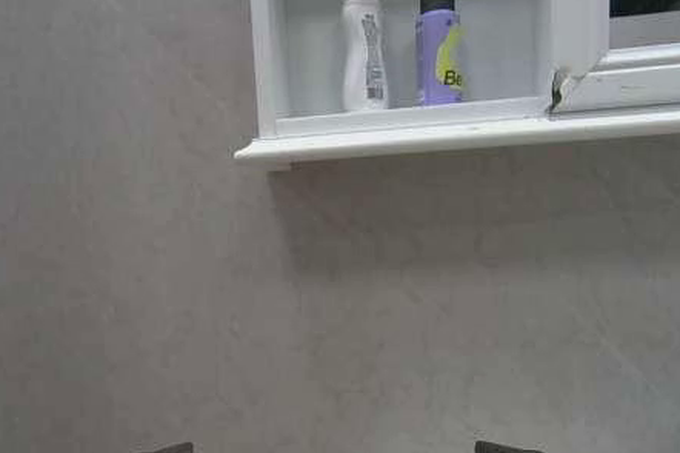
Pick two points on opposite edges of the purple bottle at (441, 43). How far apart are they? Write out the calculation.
Real size ≈ 4.0 cm
Edge pixels: (417, 43), (459, 43)
Size in the image = 459 - 417 = 42 px
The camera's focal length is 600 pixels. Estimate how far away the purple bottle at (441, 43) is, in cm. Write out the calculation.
Distance from the camera = focal length · real size / size in the image = 600 · 4.0 / 42 = 57.1 cm
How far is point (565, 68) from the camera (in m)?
0.525
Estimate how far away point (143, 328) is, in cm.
76.0
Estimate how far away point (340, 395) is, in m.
0.725
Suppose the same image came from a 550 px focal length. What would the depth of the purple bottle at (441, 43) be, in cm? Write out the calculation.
Distance from the camera = focal length · real size / size in the image = 550 · 4.0 / 42 = 52.4 cm
